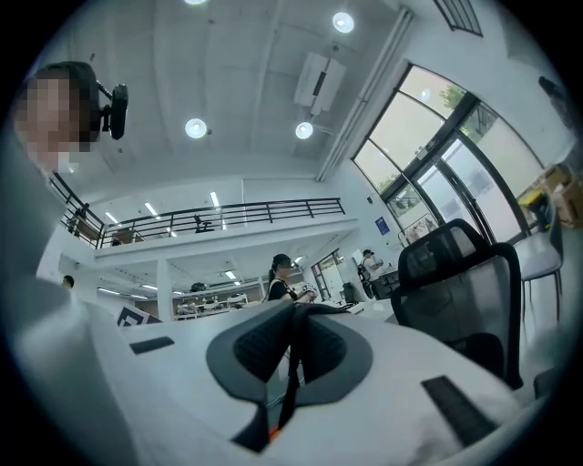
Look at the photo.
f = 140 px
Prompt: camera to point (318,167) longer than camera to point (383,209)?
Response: Yes.

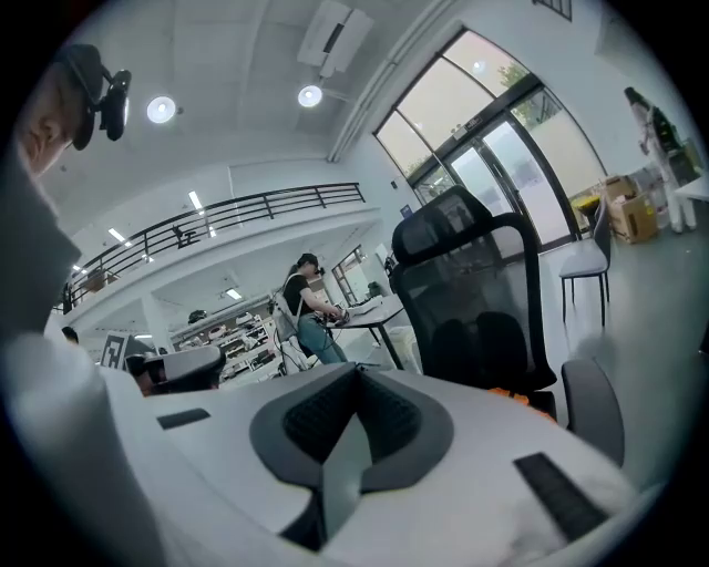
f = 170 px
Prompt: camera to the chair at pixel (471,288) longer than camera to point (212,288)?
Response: No.

